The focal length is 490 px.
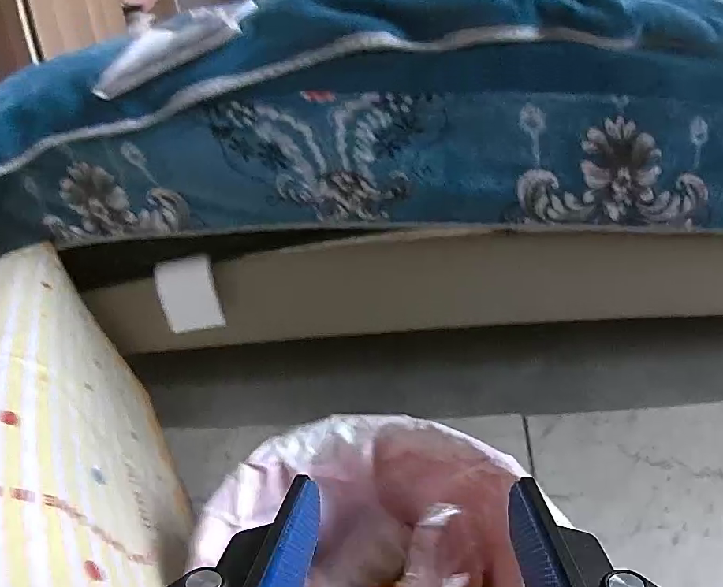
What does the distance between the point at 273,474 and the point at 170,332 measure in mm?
365

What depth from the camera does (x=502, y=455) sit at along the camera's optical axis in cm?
33.0

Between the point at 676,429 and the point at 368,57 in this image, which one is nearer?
the point at 368,57

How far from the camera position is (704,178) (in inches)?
16.90

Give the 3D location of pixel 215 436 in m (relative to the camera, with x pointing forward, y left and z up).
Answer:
(0.728, 0.237, -0.221)

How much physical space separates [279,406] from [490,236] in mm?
425

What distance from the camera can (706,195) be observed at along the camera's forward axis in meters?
0.44

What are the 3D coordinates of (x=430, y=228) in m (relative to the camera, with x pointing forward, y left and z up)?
(0.520, -0.073, 0.071)

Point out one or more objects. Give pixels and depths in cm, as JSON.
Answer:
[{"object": "grey marbled floor", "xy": [722, 466], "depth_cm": 52.4}, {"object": "bin", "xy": [249, 497], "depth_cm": 34.5}]

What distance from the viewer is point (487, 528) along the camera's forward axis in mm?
333

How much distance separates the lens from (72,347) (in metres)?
0.45

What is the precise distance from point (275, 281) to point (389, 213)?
183 millimetres

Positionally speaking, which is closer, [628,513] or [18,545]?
[18,545]

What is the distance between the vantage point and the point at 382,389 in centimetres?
75.0

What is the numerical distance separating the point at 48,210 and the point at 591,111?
0.64m

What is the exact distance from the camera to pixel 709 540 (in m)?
0.45

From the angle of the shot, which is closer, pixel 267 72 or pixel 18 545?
pixel 18 545

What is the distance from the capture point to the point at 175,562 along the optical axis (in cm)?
37.6
